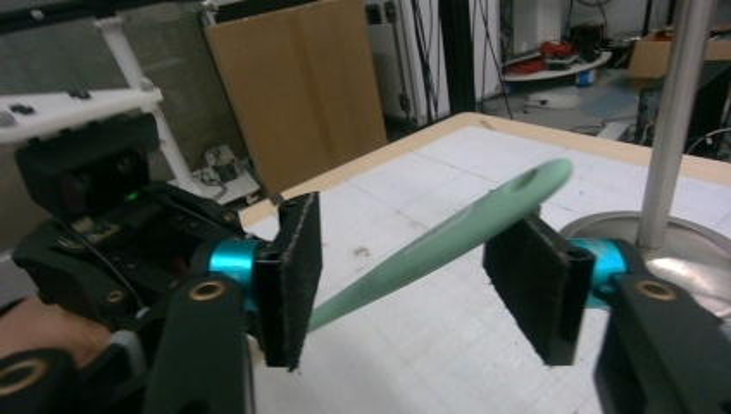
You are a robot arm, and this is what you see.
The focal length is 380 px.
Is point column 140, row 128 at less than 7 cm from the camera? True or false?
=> False
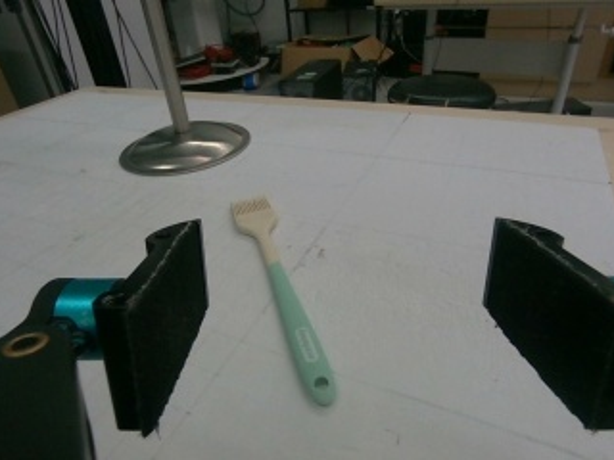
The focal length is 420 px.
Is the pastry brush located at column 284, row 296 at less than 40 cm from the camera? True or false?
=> True
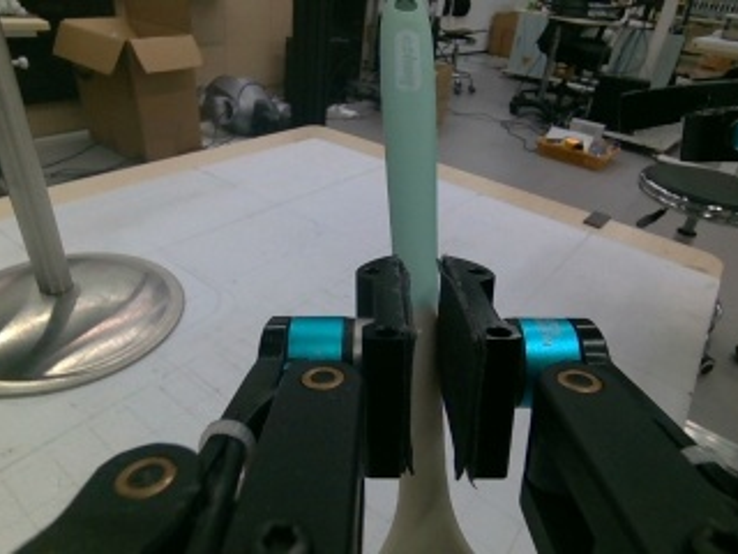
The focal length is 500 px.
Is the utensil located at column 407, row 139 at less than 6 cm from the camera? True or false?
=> False
